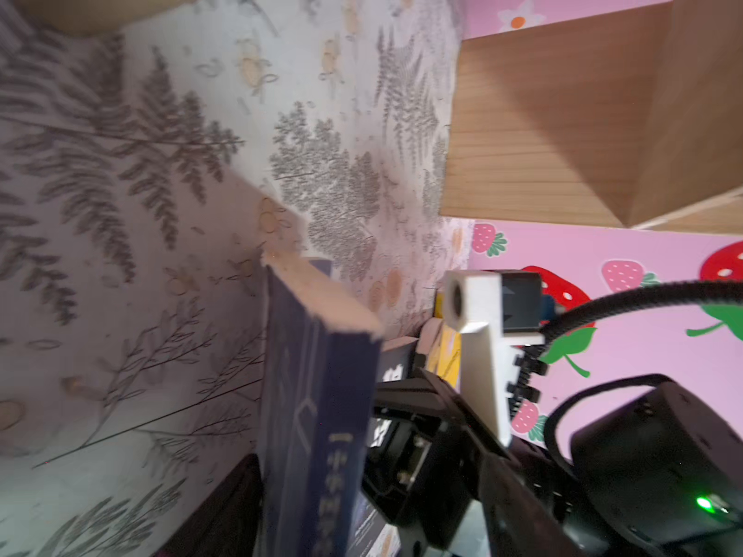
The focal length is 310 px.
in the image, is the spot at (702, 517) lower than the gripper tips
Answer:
yes
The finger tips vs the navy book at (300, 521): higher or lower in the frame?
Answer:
higher
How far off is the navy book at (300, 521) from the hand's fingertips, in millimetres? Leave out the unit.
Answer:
36
